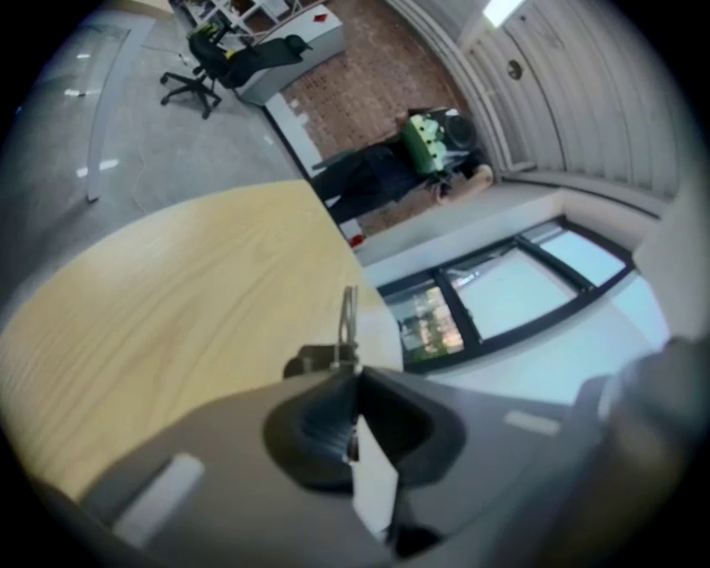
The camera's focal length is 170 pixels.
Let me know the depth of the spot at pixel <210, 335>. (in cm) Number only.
11.0
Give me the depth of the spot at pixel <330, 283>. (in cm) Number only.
33.0
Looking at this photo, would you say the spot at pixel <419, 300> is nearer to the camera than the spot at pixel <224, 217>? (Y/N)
N
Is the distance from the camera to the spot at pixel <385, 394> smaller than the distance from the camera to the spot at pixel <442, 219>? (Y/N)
Y
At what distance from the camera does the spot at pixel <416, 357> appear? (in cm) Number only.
106.1
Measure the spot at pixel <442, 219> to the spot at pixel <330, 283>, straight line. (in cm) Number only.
183.6
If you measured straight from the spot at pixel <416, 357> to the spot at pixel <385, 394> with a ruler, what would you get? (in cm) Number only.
115.9
